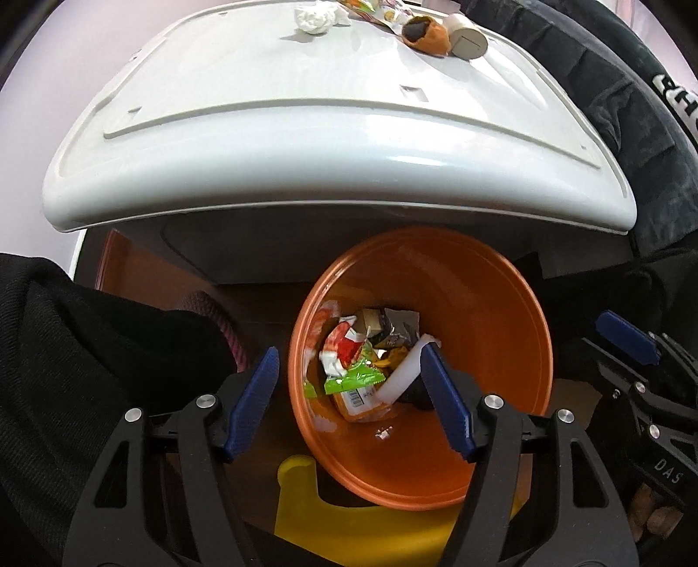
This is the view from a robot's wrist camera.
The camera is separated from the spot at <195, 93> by 13.7 cm.
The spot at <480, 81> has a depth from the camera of 19.0 cm.
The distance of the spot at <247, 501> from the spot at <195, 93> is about 58.4 cm.
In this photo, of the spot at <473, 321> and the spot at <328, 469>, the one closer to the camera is the spot at <328, 469>.
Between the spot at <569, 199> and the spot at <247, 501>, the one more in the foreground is the spot at <569, 199>.
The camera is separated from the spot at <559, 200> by 14.7 cm.
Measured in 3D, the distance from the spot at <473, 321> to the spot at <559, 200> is 18.1 cm.
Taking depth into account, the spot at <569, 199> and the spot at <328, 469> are 26.4 cm apart.
